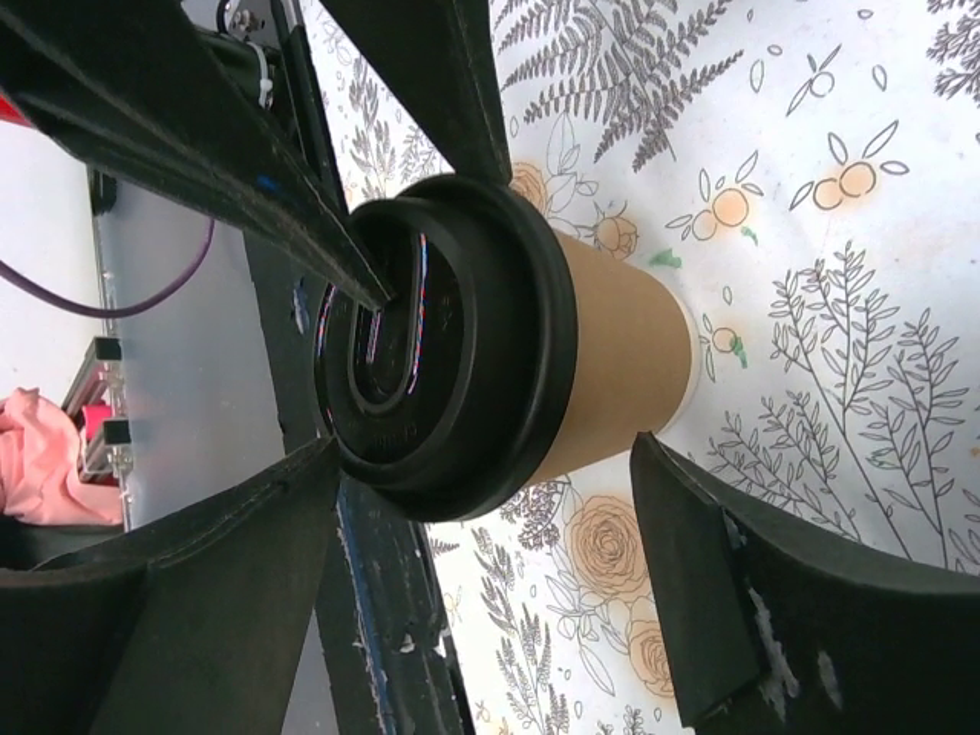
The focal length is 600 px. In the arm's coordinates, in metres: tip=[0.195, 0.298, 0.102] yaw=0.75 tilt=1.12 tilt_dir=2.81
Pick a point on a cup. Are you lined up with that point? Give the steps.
Cup: at (522, 356)
Spot straight below the gripper: (485, 451)
Offset right in the picture ≈ 0.019 m
Offset up in the picture ≈ 0.022 m
Picture right, in the arm's axes = (cos(yaw), sin(yaw)) = (cos(0.75), sin(0.75)) = (0.732, 0.682)
Picture up, in the arm's axes = (-sin(yaw), cos(yaw)) = (-0.682, 0.732)
Move = offset right · picture right + offset up · picture up = 0.019 · (0.732, 0.682) + 0.022 · (-0.682, 0.732) = (-0.001, 0.029) m
Target = tip + move = (0.195, 0.298) + (-0.001, 0.029) = (0.194, 0.327) m
Distance to move = √((-0.001)² + 0.029²) = 0.029 m
Lined up (within 0.02 m)? 0.029 ≥ 0.02, so no
